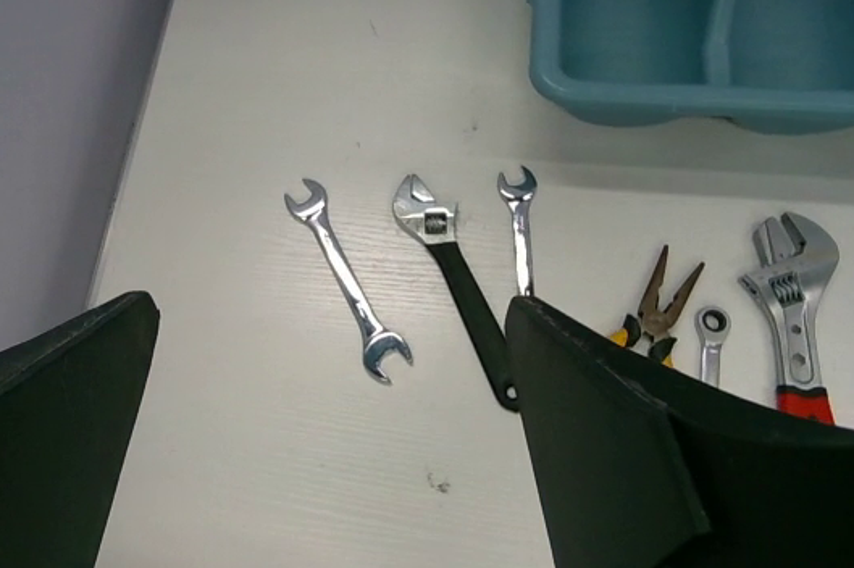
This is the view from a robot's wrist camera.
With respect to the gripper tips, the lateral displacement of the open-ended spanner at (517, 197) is 13.1cm to the right.
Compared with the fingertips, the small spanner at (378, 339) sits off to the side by 2.4cm to the right.
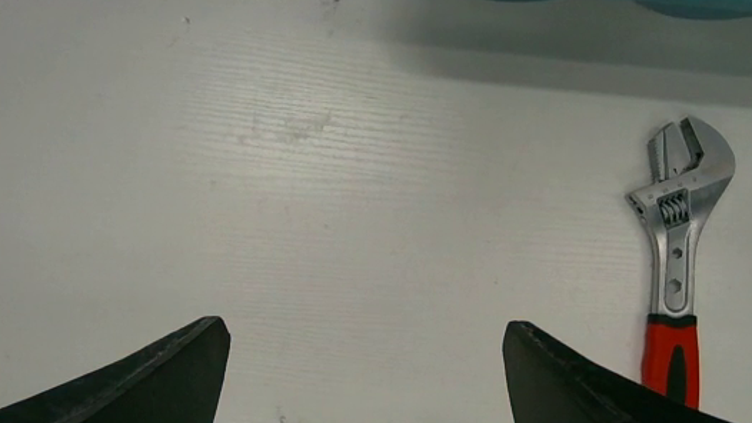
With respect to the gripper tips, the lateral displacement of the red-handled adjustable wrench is 19.5cm to the right.
